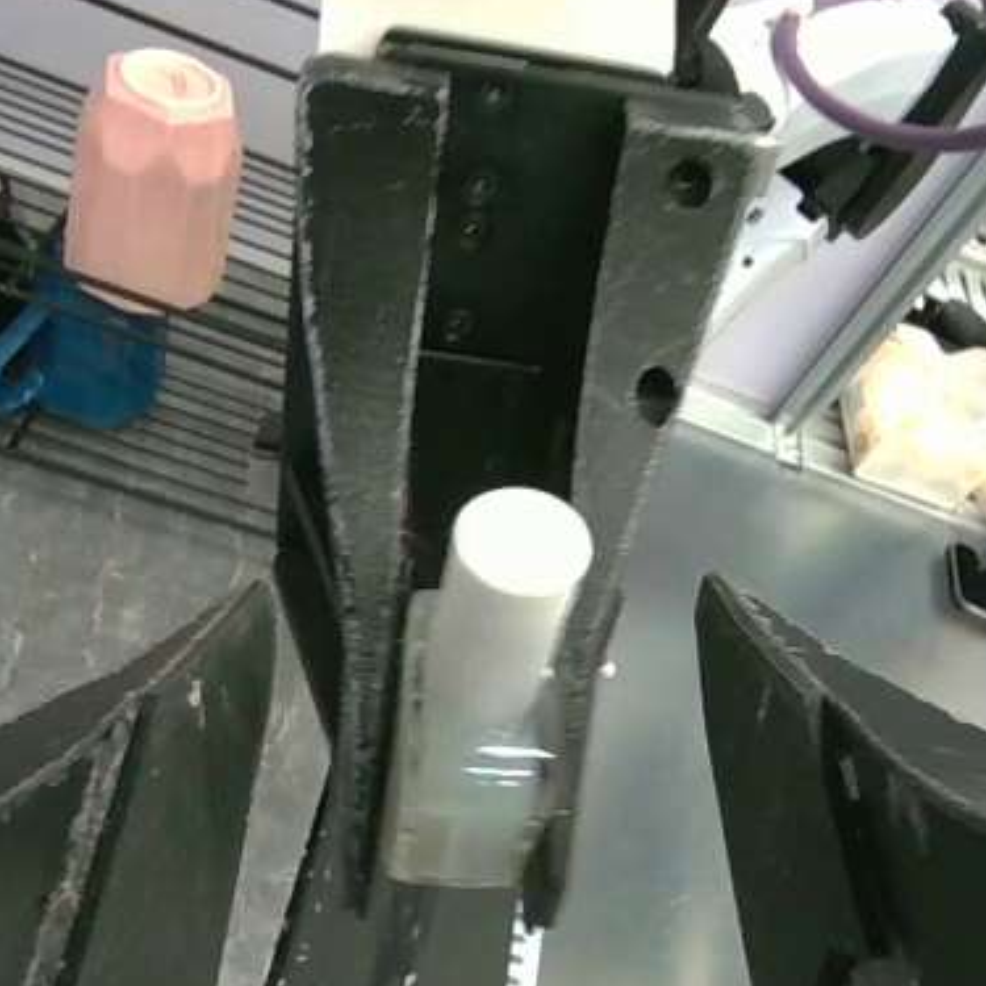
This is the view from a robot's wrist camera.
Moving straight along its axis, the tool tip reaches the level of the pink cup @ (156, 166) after 33.3 centimetres.
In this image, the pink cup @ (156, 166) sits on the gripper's left.
